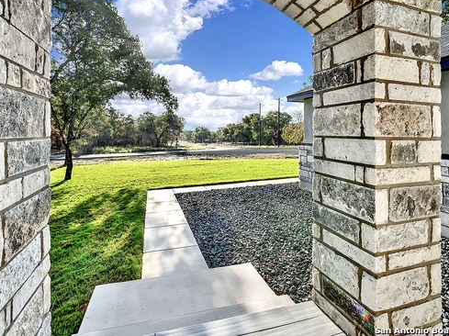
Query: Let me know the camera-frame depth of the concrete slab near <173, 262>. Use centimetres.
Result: 466.1 centimetres.
